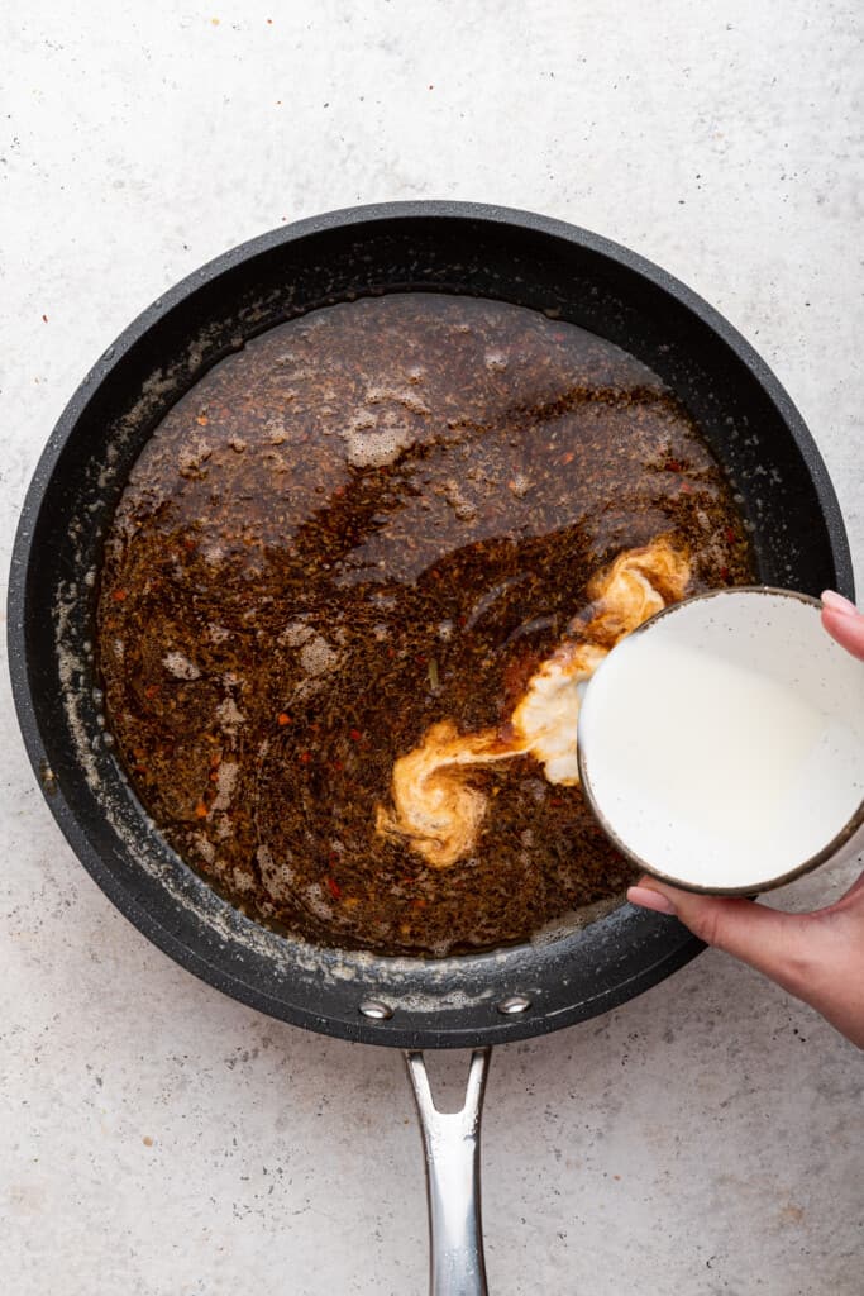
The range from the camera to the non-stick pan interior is 0.52 m.
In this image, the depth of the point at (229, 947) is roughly 0.52 m.
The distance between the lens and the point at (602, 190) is 0.53 m.
